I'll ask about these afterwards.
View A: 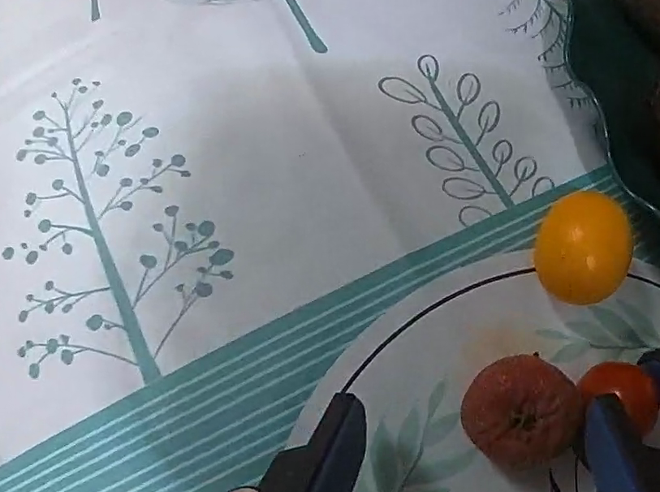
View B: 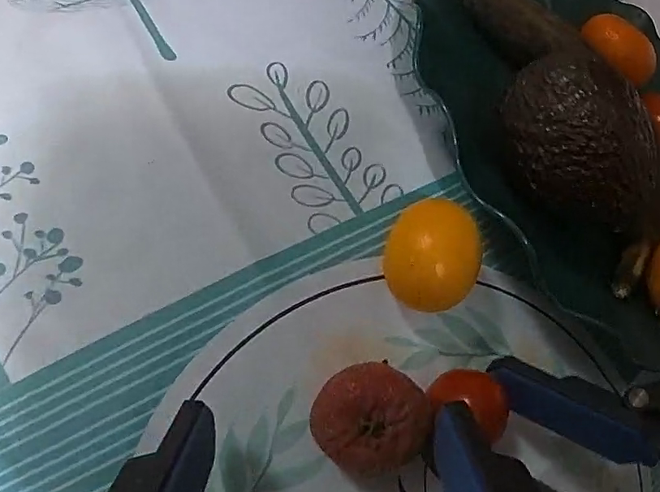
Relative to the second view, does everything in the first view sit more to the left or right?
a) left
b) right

b) right

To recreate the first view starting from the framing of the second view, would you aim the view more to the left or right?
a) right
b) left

b) left

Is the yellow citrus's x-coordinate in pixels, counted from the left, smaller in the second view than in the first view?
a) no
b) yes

b) yes

